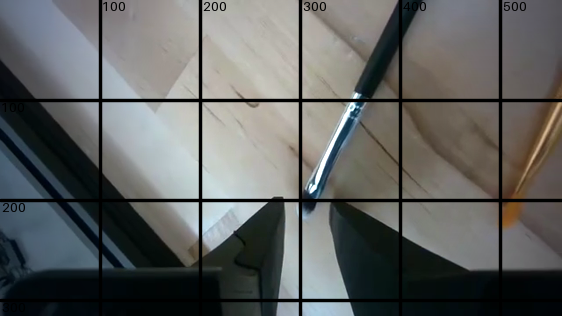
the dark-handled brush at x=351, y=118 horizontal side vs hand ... right
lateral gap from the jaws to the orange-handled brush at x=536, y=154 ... right by 62 mm
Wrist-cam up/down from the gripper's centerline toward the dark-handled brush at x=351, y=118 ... up
